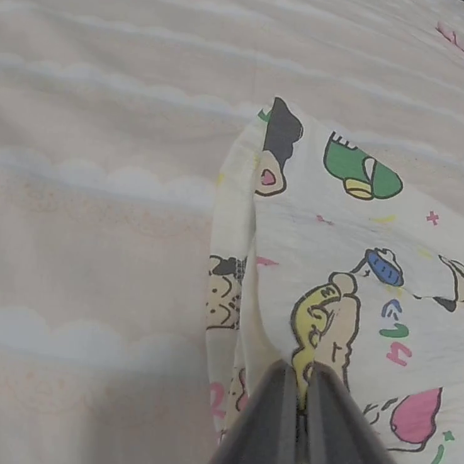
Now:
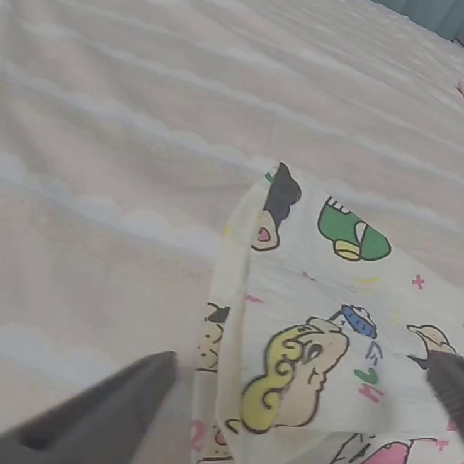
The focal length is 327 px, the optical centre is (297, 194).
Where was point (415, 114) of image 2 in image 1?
[399, 54]
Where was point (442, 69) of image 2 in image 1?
[419, 11]
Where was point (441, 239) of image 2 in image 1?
[441, 172]
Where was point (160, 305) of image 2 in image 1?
[158, 264]
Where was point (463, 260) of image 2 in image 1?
out of view
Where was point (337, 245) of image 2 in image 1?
[348, 184]
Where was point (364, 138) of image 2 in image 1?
[350, 78]
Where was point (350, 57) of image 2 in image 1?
[326, 3]
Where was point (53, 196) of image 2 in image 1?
[29, 167]
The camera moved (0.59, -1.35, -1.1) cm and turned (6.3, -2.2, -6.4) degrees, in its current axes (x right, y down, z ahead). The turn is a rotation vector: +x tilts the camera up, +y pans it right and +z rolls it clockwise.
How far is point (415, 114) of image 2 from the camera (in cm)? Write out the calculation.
Same point in image 1: (399, 54)
Lens distortion: too large to triangulate
Depth ≈ 41.8 cm
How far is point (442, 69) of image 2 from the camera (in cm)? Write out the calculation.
Same point in image 1: (419, 11)
Lens distortion: too large to triangulate
Depth ≈ 68.4 cm
